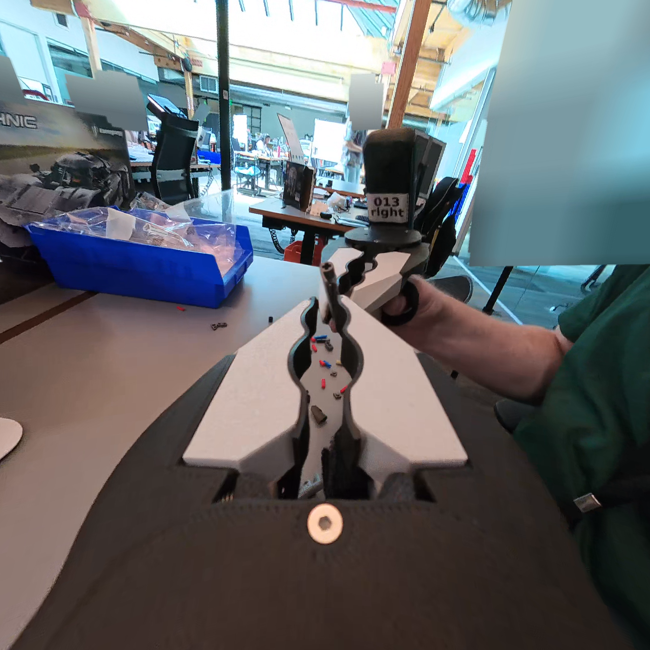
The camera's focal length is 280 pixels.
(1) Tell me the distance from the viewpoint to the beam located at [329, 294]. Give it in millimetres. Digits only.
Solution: 141
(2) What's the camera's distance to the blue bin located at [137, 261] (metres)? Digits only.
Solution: 0.446
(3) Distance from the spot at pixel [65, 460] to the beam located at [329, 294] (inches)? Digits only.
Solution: 11.1
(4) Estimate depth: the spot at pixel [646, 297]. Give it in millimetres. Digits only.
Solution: 234
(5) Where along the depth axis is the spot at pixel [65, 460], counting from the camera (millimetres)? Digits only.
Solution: 245
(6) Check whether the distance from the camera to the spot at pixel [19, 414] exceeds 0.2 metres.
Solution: yes
